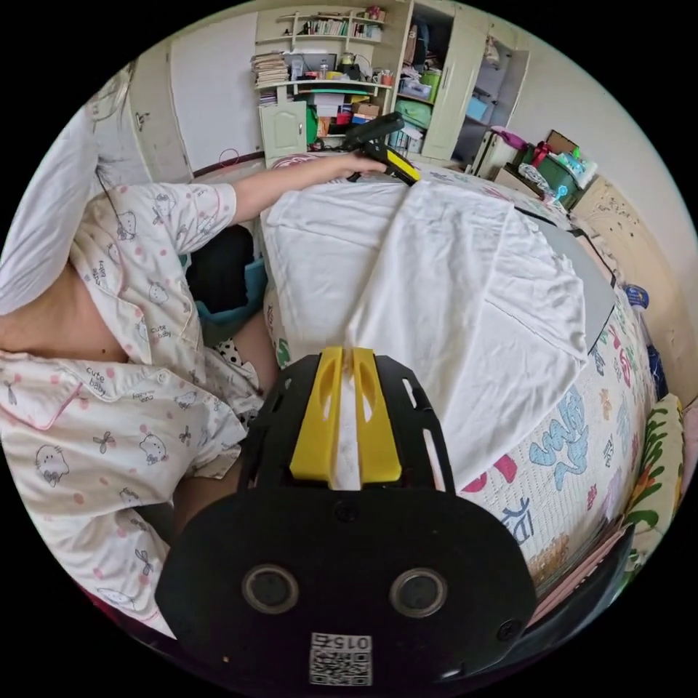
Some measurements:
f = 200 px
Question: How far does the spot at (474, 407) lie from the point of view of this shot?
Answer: 0.239 m

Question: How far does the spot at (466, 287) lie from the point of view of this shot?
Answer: 0.301 m

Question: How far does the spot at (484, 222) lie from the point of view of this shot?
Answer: 0.421 m

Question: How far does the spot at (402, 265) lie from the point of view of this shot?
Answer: 0.315 m

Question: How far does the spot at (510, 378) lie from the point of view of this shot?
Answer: 0.254 m

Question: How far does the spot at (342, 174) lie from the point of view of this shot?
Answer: 0.426 m

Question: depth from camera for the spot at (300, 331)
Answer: 0.268 m

